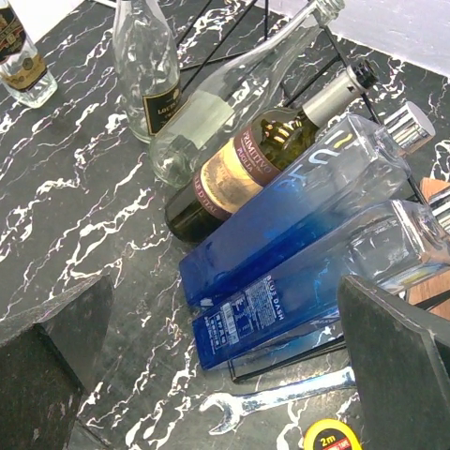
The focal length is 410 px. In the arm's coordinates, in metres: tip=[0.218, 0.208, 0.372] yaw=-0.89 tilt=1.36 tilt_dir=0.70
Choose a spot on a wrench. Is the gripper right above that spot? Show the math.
Wrench: at (238, 405)
Where the gripper would land: (253, 389)
Error right in the picture ~ -0.018 m
Error up in the picture ~ -0.018 m
Picture right, in the arm's axes = (cos(yaw), sin(yaw)) = (cos(-0.89), sin(-0.89)) = (0.629, -0.777)
Picture up, in the arm's axes = (-sin(yaw), cos(yaw)) = (0.777, 0.629)
Move = error right * picture right + error up * picture up = -0.018 * (0.629, -0.777) + (-0.018) * (0.777, 0.629) = (-0.025, 0.003) m
New position = tip + move = (0.218, 0.208) + (-0.025, 0.003) = (0.193, 0.211) m
Distance to move = sqrt((-0.025)**2 + 0.003**2) = 0.025 m
Lined up (within 0.02 m)? 0.025 >= 0.02, so no
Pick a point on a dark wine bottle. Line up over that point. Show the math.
Dark wine bottle: at (268, 144)
Where the gripper would land: (253, 389)
Error right in the picture ~ 0.028 m
Error up in the picture ~ 0.216 m
Picture right, in the arm's axes = (cos(yaw), sin(yaw)) = (cos(-0.89), sin(-0.89)) = (0.629, -0.777)
Picture up, in the arm's axes = (-sin(yaw), cos(yaw)) = (0.777, 0.629)
Move = error right * picture right + error up * picture up = 0.028 * (0.629, -0.777) + 0.216 * (0.777, 0.629) = (0.185, 0.114) m
New position = tip + move = (0.218, 0.208) + (0.185, 0.114) = (0.403, 0.322) m
Distance to move = sqrt(0.185**2 + 0.114**2) = 0.217 m
Lined up to begin with (within 0.02 m)? 0.217 >= 0.02, so no
